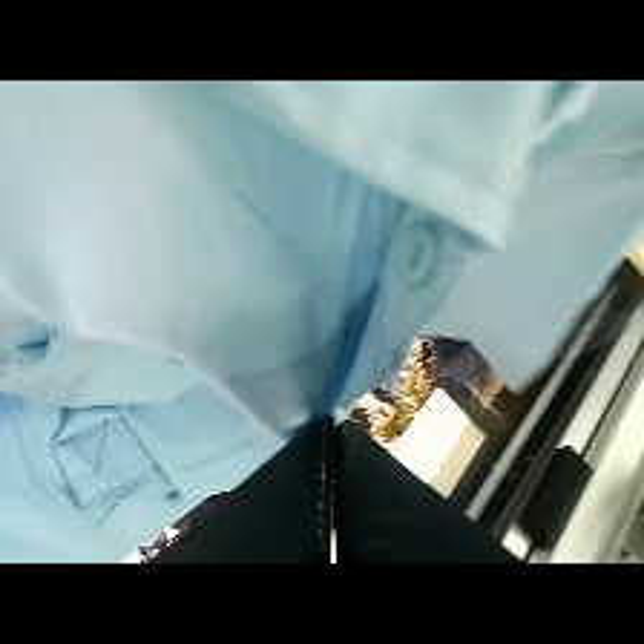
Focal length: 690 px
Query: Tell me how far into the scene the spot at <610, 363> sits, measured from the camera.
Result: The depth of the spot at <610, 363> is 70.0 centimeters.
Query: Camera-to-spot at <570, 470> range?
Result: The distance between the camera and the spot at <570, 470> comes out to 63.9 centimeters.
Query: Depth to the spot at <547, 435>, please.
Result: Looking through the camera, the spot at <547, 435> is about 64.0 centimeters away.
Query: Please tell me the depth of the spot at <533, 510> as seen from the camera.
Result: The spot at <533, 510> sits 60.9 centimeters from the camera.
Query: Distance of the spot at <610, 363> relative to the spot at <513, 507>?
Result: The actual distance between the spot at <513, 507> and the spot at <610, 363> is close to 20.2 centimeters.
Query: Does the spot at <478, 470> sit beyond the 140 centimeters mark from the camera? Reply YES or NO.
Result: NO.
Query: How far does the spot at <521, 472> lie from the point of view of this shot?
Result: The spot at <521, 472> lies at roughly 61.6 centimeters from the camera.
